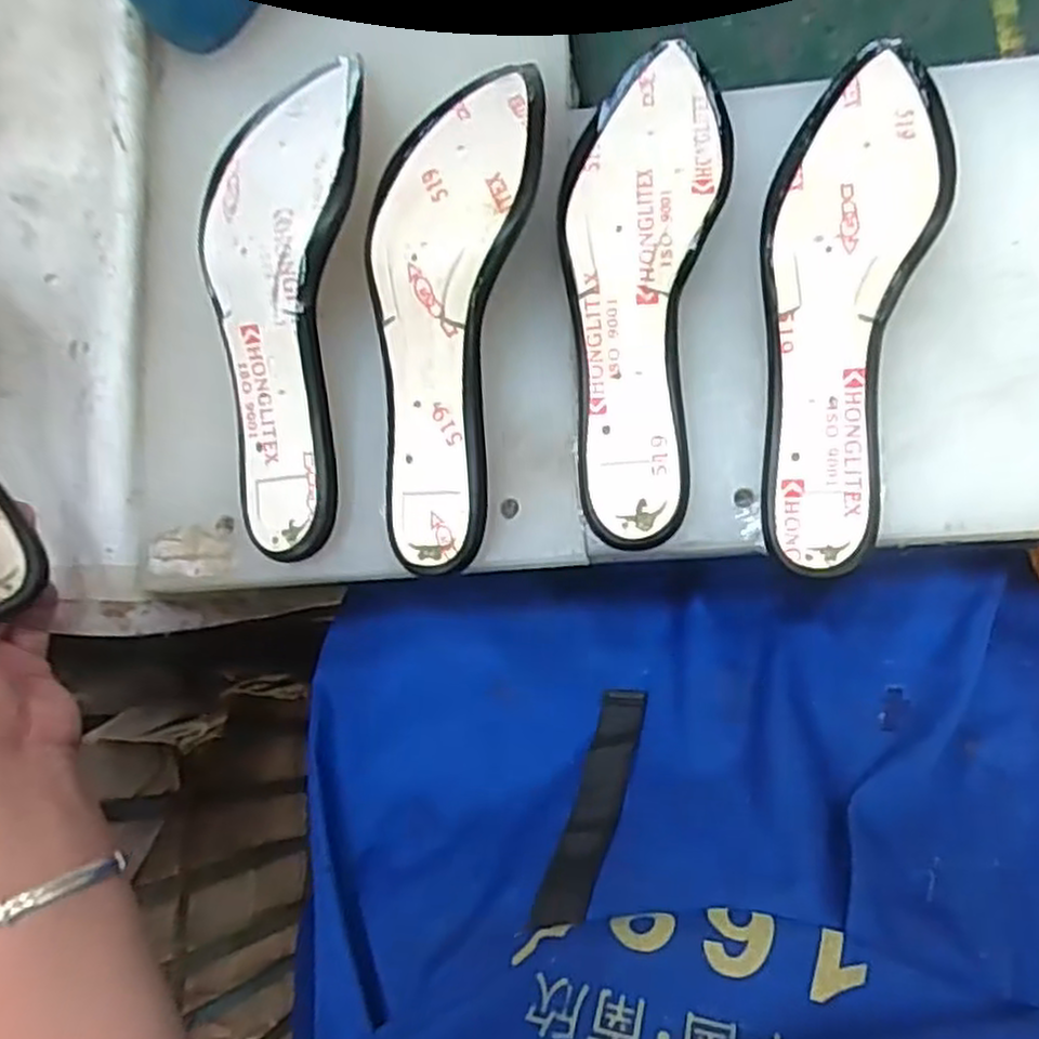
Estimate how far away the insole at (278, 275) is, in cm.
41.2
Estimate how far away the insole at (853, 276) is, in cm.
38.8
